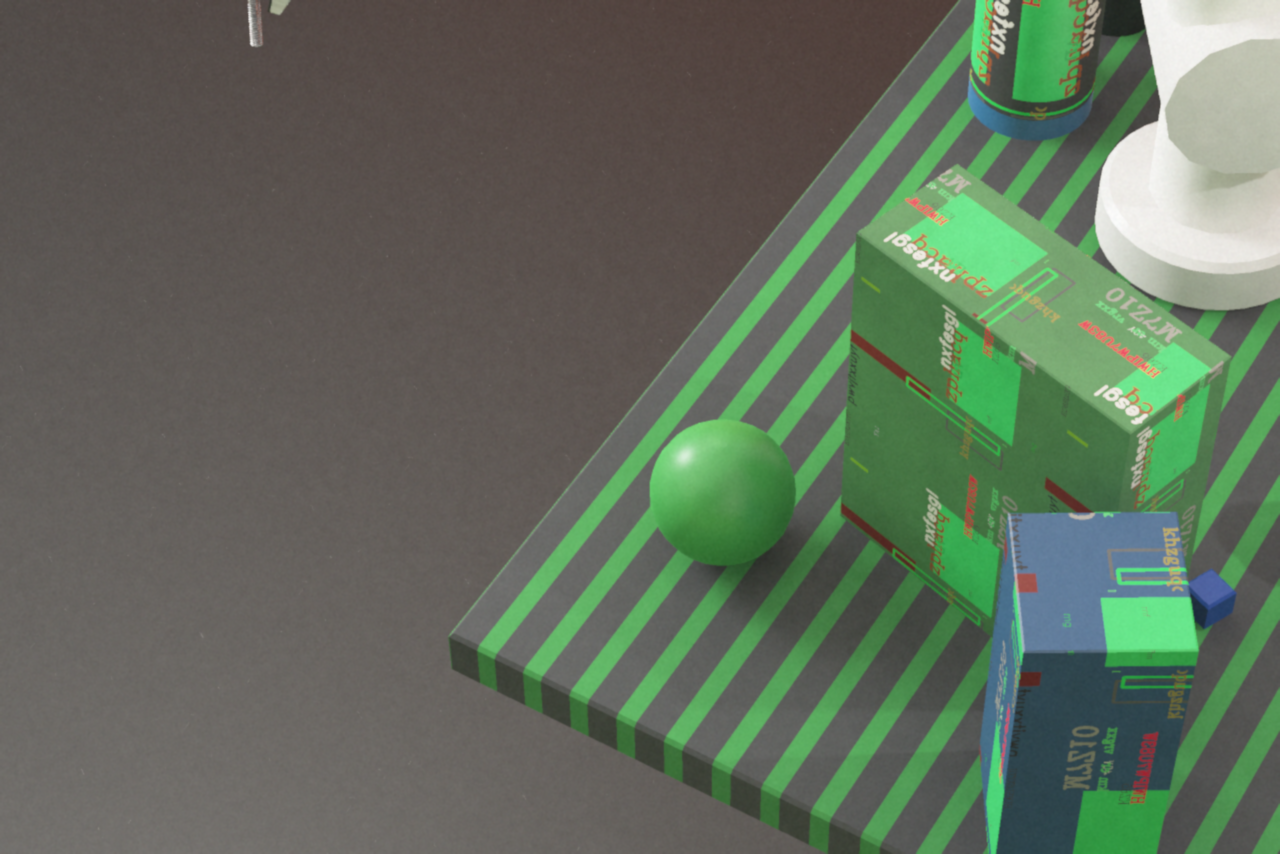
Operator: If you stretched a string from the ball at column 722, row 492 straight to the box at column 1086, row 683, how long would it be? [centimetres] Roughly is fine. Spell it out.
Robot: Twenty-four centimetres
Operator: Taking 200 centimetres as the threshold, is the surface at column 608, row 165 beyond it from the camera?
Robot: Yep
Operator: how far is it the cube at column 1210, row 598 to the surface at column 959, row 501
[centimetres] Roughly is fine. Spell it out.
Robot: Fourteen centimetres
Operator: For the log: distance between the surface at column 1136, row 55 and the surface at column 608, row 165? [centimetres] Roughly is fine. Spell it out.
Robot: One hundred thirty centimetres
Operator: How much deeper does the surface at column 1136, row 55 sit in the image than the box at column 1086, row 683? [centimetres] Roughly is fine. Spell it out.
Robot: Forty-seven centimetres
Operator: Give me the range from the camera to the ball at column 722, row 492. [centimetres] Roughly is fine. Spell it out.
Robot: One hundred forty-two centimetres
